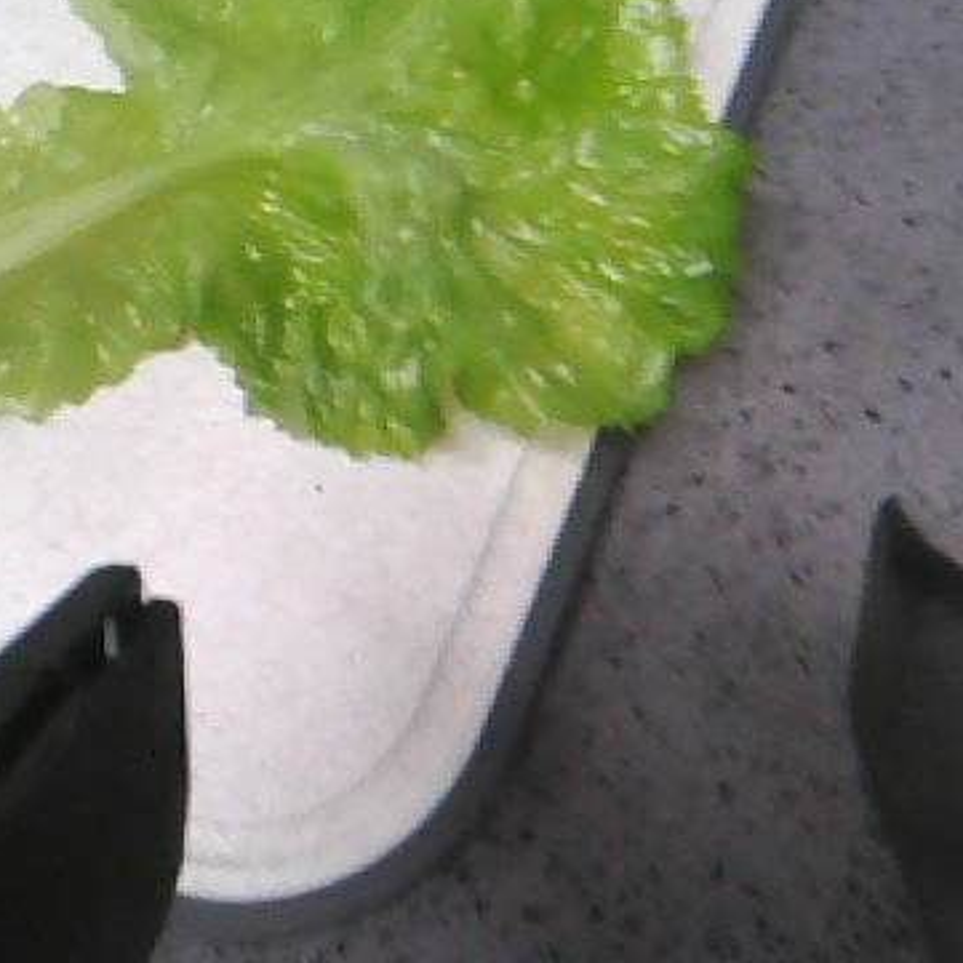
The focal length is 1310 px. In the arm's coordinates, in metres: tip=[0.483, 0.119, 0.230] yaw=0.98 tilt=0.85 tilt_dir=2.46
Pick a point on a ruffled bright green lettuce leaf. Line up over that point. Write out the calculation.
Ruffled bright green lettuce leaf: pixel (310, 233)
Going straight down, the gripper lands at: (454, 799)
Error right in the image ≈ -0.026 m
Error up in the image ≈ 0.086 m
Image right, in the arm's axes = (cos(yaw), sin(yaw)) = (cos(0.98), sin(0.98)) = (0.557, 0.830)
Image up, in the arm's axes = (-sin(yaw), cos(yaw)) = (-0.830, 0.557)
Move = error right * image right + error up * image up = -0.026 * (0.557, 0.830) + 0.086 * (-0.830, 0.557) = (-0.086, 0.026) m
Goal = tip + move = (0.483, 0.119) + (-0.086, 0.026) = (0.397, 0.145) m
Length of the move = sqrt((-0.086)^2 + 0.026^2) = 0.090 m
Lined up to begin with (within 0.02 m)? 0.090 >= 0.02, so no
